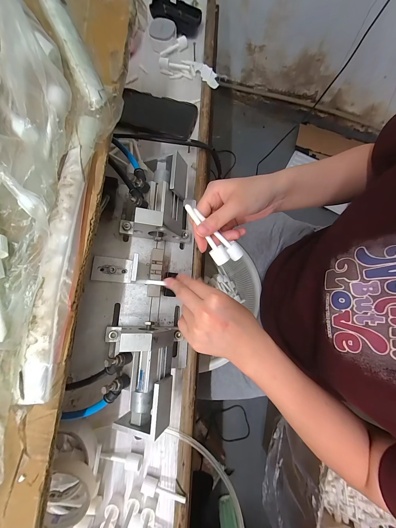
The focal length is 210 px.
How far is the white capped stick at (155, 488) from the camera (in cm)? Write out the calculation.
Edges: (142, 484), (186, 500)
Physical span parallel to the image plane ≈ 6.7 cm
Apparent span = √((186 - 142)² + (500 - 484)²) = 47 px
Distance = focal length × physical span / apparent span = 210 × 6.7 / 47 = 29.9 cm
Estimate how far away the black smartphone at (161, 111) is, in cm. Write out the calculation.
Edges: (123, 108), (195, 125)
Physical span parallel to the image plane ≈ 14.8 cm
Apparent span = √((195 - 123)² + (125 - 108)²) = 74 px
Distance = focal length × physical span / apparent span = 210 × 14.8 / 74 = 42.0 cm
